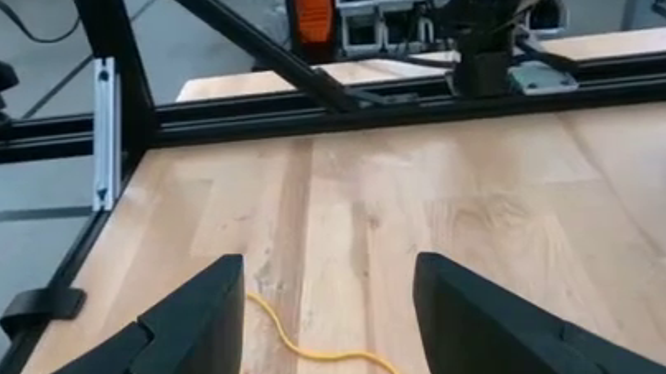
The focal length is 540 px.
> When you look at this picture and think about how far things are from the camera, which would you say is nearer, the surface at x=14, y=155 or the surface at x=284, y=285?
The surface at x=284, y=285.
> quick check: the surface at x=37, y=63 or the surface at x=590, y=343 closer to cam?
The surface at x=590, y=343.
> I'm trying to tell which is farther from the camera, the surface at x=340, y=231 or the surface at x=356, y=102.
The surface at x=356, y=102.
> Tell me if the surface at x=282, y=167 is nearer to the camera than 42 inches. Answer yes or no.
Yes.
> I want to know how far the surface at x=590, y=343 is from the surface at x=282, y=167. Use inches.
17.7 inches.
